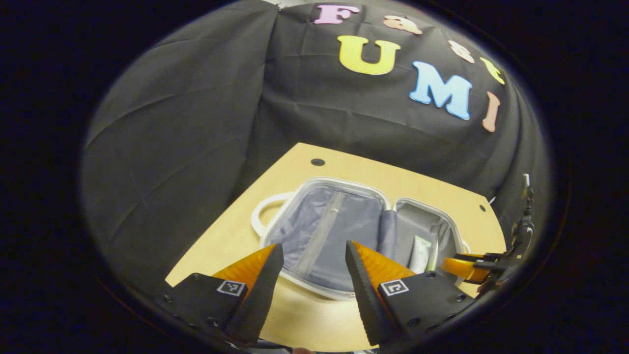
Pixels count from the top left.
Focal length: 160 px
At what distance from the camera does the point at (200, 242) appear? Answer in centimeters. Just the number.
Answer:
28.8
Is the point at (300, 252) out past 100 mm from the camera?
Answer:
Yes.
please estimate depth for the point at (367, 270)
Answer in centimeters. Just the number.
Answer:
8.8
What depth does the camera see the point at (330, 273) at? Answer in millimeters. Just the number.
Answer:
248
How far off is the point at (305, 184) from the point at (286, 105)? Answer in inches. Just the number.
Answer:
31.3
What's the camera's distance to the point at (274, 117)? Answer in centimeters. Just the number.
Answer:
101.0
